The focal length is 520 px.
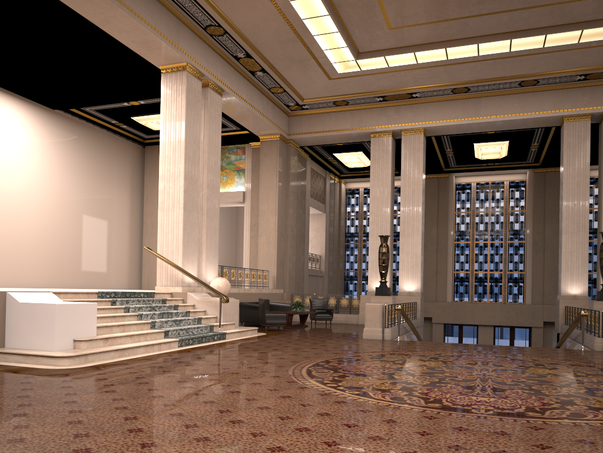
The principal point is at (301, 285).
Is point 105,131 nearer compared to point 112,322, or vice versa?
point 112,322

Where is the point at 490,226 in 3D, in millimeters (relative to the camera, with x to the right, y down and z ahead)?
(8327, -2641, 22890)

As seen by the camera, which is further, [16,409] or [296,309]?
[296,309]

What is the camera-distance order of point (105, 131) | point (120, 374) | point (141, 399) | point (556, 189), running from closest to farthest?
point (141, 399)
point (120, 374)
point (105, 131)
point (556, 189)

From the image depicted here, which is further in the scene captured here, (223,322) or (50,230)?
(50,230)

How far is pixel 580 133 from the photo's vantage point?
15160 millimetres

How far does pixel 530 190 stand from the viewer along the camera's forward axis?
21.8 m

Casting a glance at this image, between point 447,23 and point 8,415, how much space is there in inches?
484

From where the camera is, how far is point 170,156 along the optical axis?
12.4 meters

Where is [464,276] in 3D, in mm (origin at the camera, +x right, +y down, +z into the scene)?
(7312, -438, 23216)

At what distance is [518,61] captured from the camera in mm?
13899

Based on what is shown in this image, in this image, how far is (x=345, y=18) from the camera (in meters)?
12.1

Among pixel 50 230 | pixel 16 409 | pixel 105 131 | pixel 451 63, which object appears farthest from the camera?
pixel 105 131

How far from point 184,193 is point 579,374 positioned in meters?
8.98

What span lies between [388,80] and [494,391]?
11976 millimetres

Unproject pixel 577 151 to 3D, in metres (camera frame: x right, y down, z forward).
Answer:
(8.09, -3.94, 15.18)

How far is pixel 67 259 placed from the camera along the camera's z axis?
16.3m

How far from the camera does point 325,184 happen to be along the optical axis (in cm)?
2278

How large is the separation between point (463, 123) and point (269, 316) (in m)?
8.73

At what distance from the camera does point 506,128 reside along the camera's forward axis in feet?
54.1

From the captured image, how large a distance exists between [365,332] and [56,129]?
446 inches

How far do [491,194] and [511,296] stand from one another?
4.56 meters

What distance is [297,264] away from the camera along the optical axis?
19.4m
